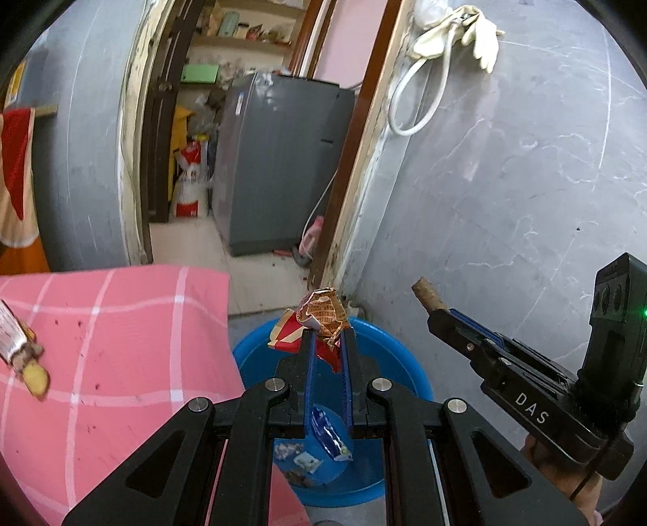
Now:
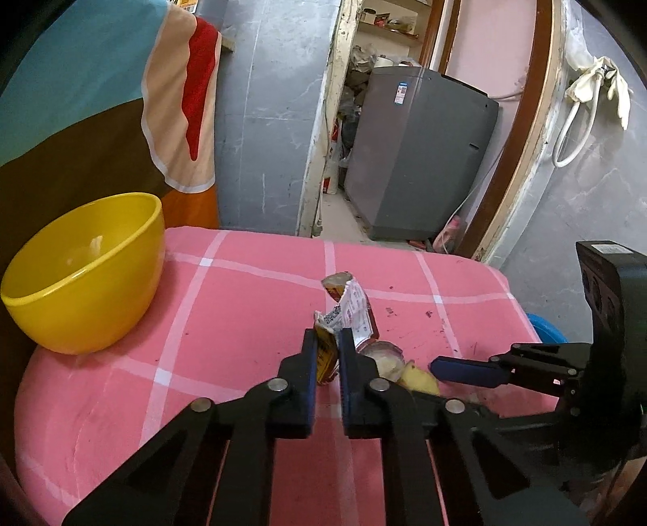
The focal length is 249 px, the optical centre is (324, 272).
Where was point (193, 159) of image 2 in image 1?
[21, 219]
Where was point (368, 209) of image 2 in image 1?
[225, 226]
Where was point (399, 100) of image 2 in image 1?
[238, 111]
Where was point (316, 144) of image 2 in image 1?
[123, 179]
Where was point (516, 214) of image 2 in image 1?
[368, 199]
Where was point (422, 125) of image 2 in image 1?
[260, 131]
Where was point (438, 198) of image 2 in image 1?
[293, 201]
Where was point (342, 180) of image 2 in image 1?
[210, 201]
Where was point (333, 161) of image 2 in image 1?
[200, 184]
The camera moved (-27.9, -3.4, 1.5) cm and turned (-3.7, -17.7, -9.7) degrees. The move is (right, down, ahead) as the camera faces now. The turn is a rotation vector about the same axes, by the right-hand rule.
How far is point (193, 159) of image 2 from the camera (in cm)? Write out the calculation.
Same point in image 1: (21, 219)
Lens distortion: too large to triangulate
Depth: about 31.0 cm
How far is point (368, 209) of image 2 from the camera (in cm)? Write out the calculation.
Same point in image 1: (225, 226)
Lens distortion: too large to triangulate
Depth: about 114.1 cm
